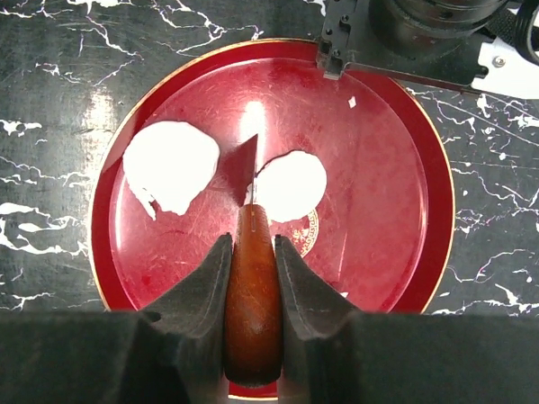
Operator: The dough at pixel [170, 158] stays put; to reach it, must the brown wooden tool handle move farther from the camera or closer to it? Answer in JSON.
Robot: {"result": "farther"}
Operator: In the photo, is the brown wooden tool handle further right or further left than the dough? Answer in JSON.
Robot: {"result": "right"}
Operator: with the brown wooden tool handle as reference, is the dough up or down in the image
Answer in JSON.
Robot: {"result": "up"}
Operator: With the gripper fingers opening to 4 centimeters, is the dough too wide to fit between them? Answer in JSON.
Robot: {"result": true}
